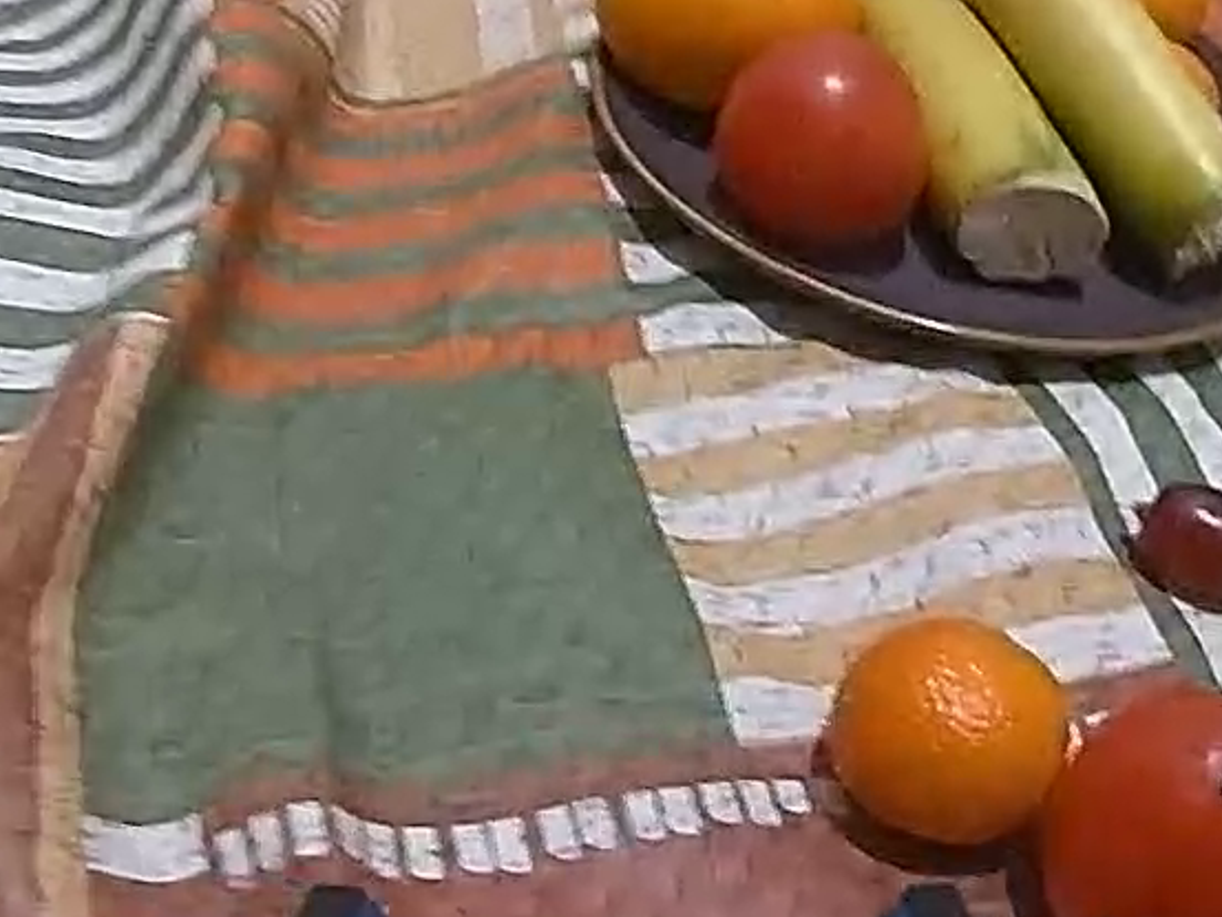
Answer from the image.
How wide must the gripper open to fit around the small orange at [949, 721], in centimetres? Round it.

4

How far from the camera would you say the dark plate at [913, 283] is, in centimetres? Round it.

30

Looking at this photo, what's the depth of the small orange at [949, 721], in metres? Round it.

0.19

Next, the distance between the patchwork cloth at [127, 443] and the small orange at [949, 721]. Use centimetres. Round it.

15

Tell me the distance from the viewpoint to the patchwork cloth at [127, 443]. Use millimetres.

230

